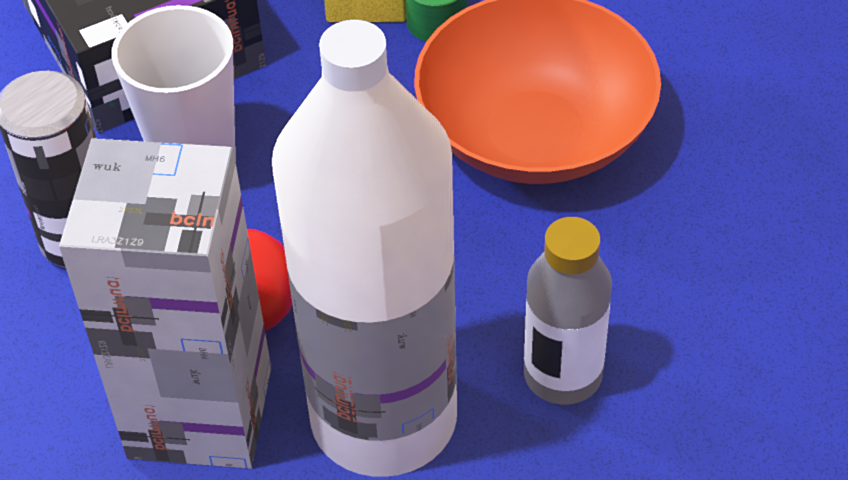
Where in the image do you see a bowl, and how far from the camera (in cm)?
(538, 87), 116.4 cm

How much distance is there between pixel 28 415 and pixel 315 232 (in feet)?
0.97

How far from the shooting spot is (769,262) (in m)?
1.07

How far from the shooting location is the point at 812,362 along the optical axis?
1023 mm

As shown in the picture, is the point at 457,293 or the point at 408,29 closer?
the point at 457,293

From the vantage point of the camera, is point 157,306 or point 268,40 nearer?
point 157,306

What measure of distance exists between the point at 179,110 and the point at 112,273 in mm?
211

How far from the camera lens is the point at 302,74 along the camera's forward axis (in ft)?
3.88

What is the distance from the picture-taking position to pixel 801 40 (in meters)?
1.19

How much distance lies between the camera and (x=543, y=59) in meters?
1.17

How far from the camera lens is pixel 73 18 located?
3.646ft

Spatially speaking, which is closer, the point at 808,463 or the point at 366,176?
the point at 366,176

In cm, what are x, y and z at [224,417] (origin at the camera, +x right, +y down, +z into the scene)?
(-11.2, 9.9, 94.5)

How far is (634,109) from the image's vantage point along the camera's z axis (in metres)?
1.12

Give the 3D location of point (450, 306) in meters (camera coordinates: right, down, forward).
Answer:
(0.014, 0.035, 0.900)

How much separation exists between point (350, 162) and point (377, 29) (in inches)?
2.50

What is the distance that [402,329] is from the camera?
87.1 centimetres

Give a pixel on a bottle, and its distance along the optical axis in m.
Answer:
[370,259], 0.819 m

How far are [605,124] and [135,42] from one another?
31.6 centimetres
